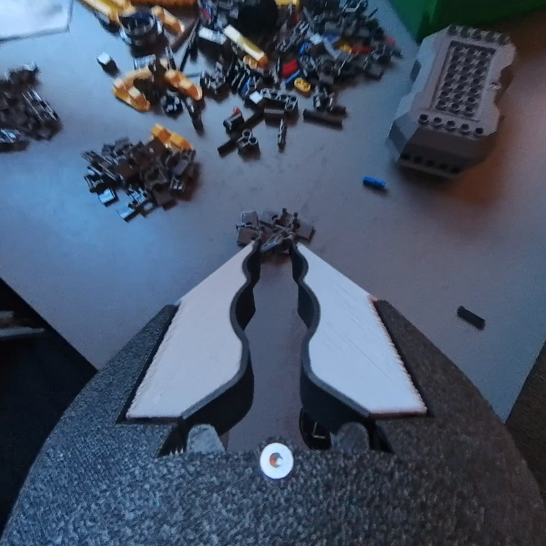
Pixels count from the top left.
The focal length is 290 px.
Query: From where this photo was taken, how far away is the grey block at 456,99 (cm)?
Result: 17.9
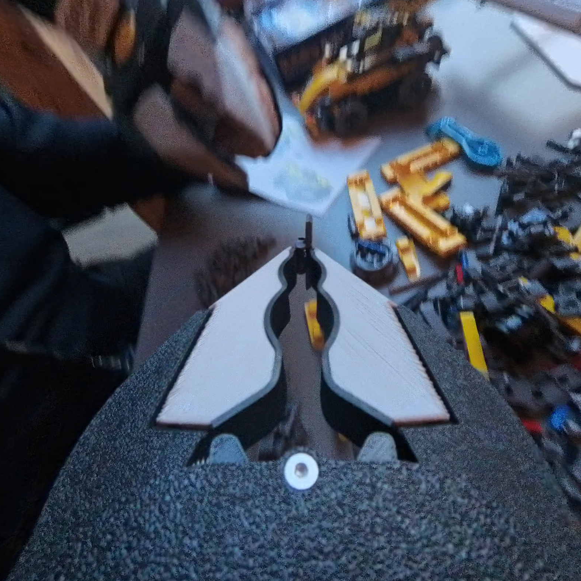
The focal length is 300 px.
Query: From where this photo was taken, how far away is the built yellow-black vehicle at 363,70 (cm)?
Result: 31.7
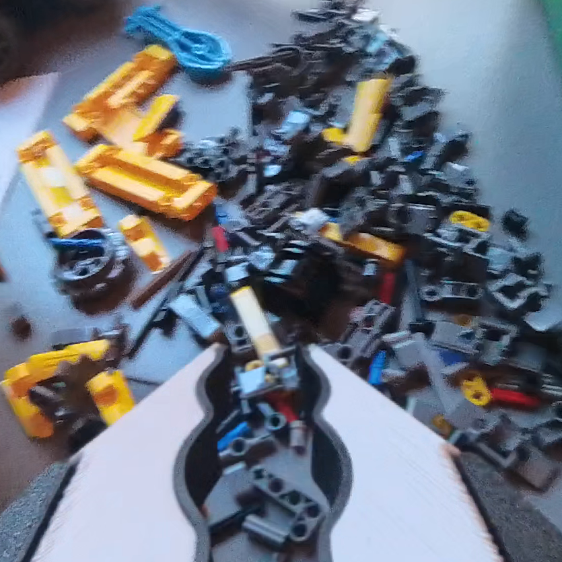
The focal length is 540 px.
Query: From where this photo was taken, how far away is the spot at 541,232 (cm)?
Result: 23.2
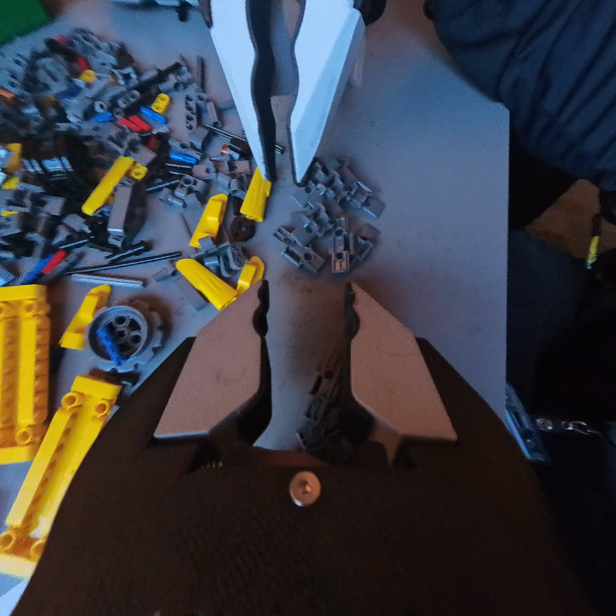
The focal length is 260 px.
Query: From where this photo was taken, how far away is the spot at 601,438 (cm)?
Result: 18.8
